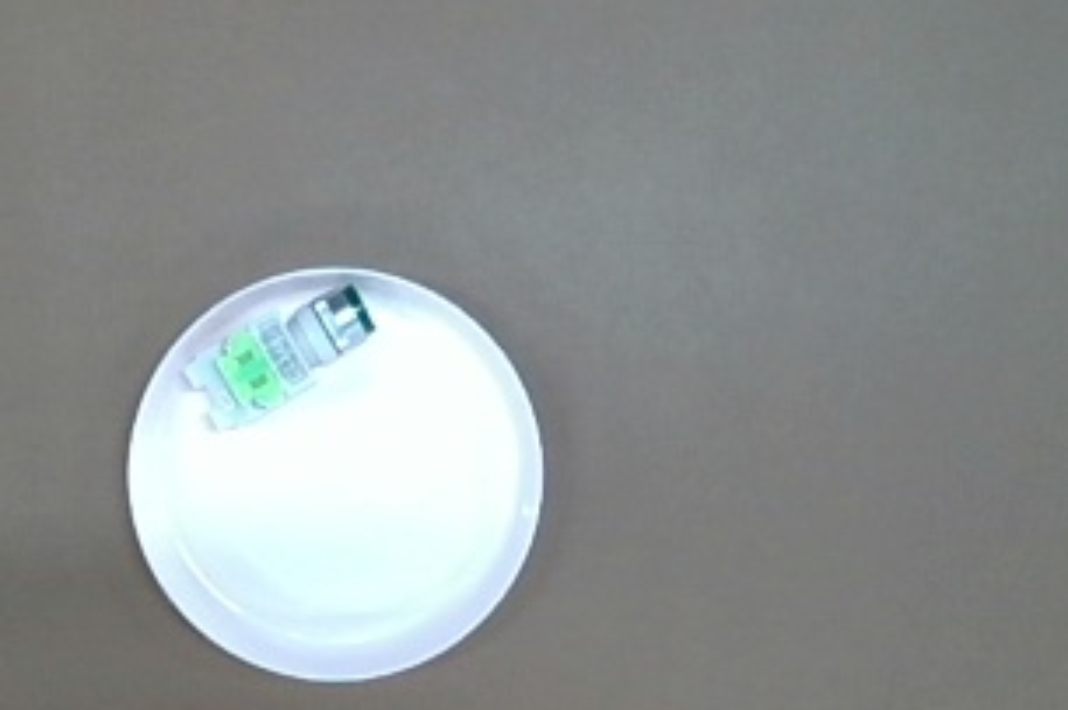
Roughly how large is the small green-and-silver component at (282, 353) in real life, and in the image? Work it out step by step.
True size ≈ 7.8 cm
Endpoints: (209, 397), (363, 306)
Apparent size = sqrt((363 - 209)^2 + (397 - 306)^2) = 179 px
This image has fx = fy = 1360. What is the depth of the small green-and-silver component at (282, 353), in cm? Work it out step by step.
Depth = focal length * true size / apparent size = 1360 * 7.8 / 179 = 59.3 cm
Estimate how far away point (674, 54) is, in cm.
59.2
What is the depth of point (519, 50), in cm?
59.3
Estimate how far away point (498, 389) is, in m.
0.604
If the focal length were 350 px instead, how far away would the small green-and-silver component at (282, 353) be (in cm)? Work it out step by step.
Depth = focal length * true size / apparent size = 350 * 7.8 / 179 = 15.3 cm
